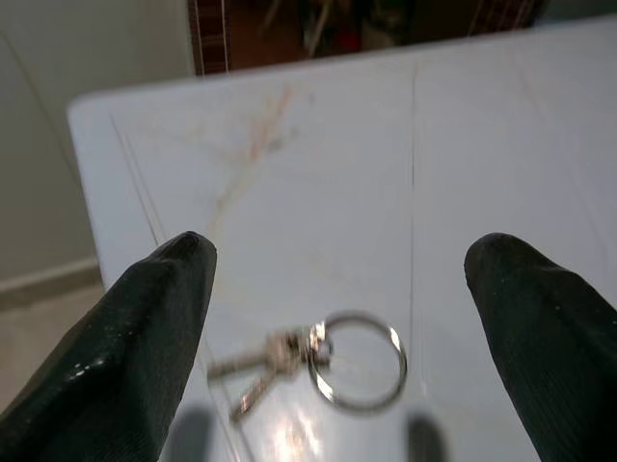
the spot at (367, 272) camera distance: 7.8 in
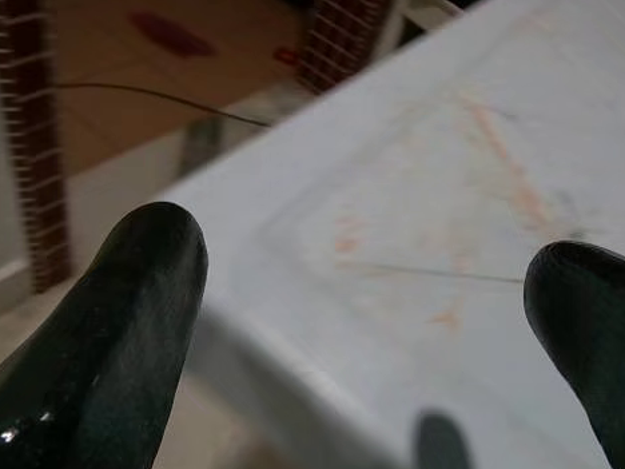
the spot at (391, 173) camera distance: 8.3 in
